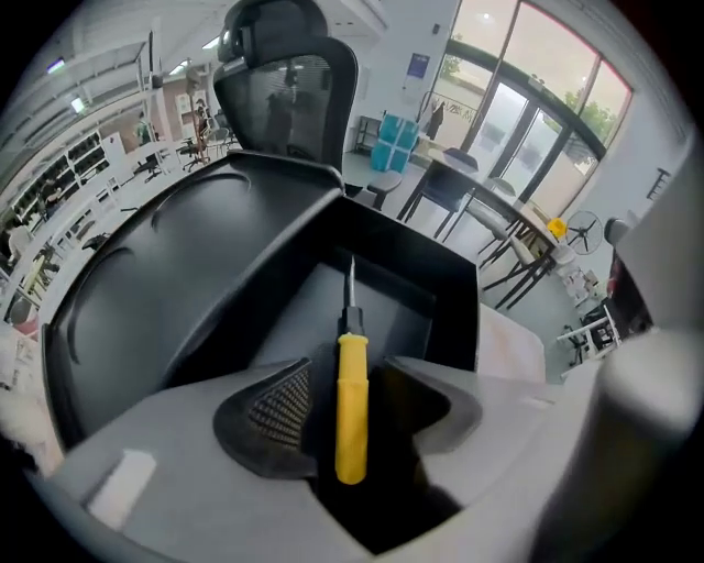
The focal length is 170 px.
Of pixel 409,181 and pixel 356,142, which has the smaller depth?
pixel 409,181
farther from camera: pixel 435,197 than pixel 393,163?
no
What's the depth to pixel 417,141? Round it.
2.6 m
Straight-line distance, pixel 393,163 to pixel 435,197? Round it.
1.7 m
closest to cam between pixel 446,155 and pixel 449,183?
pixel 446,155
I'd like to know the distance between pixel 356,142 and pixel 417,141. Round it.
1.2 m
